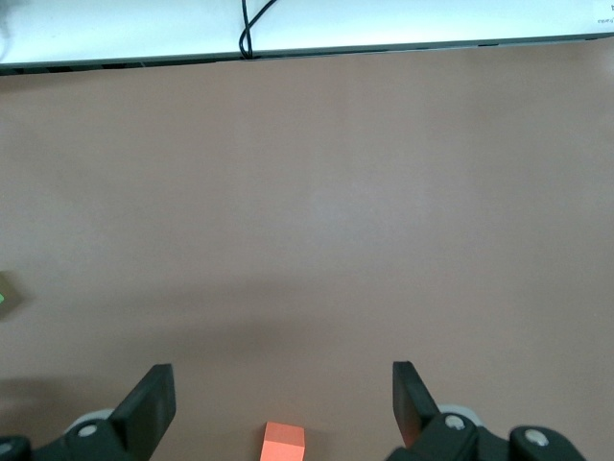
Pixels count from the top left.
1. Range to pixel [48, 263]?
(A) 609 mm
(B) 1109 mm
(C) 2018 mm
(A) 609 mm
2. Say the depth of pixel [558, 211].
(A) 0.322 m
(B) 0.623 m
(B) 0.623 m
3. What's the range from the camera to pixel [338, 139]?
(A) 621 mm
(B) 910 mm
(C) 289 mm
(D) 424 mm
(A) 621 mm
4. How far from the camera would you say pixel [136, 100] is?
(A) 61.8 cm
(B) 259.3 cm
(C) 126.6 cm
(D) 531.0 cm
(A) 61.8 cm
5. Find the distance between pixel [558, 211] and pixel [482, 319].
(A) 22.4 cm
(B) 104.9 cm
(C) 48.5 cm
(A) 22.4 cm
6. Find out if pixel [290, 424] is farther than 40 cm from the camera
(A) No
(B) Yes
(B) Yes
